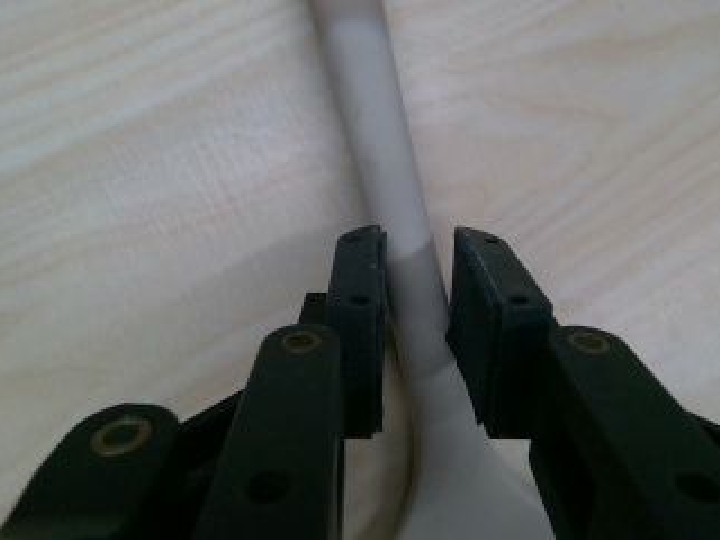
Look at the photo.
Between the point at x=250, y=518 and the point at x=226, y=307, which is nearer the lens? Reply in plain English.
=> In this photo, of the point at x=226, y=307 and the point at x=250, y=518, the one closer to the camera is the point at x=250, y=518.
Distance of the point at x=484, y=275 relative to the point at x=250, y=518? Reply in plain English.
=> From the point at x=250, y=518 to the point at x=484, y=275 it is 5.3 centimetres.
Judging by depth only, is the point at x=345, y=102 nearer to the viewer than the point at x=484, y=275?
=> no
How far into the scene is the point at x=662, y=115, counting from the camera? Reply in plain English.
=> As far as I can tell, the point at x=662, y=115 is 12.4 centimetres from the camera.
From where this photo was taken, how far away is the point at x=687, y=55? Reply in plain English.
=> The camera is separated from the point at x=687, y=55 by 12.5 centimetres.
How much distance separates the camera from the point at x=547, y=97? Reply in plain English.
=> Measured from the camera, the point at x=547, y=97 is 12.5 centimetres away.
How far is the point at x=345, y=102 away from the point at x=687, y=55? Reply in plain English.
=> The straight-line distance between the point at x=345, y=102 and the point at x=687, y=55 is 9.4 centimetres.
